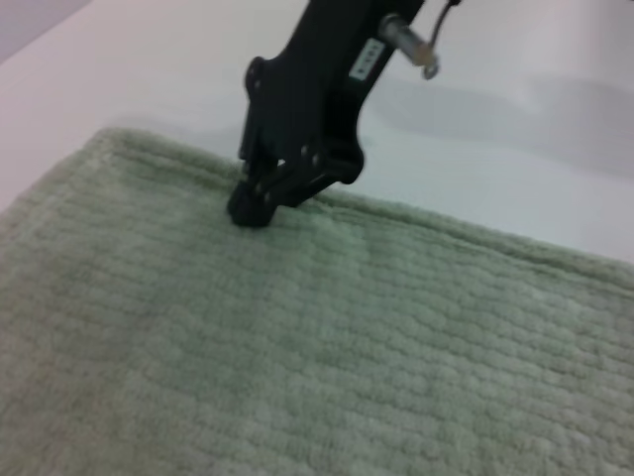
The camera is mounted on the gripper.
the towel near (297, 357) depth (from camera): 0.261 meters
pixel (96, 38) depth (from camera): 0.462 meters
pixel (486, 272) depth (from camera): 0.301 meters
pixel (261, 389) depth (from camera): 0.249 meters
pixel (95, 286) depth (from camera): 0.281 meters
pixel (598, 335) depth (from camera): 0.280 meters
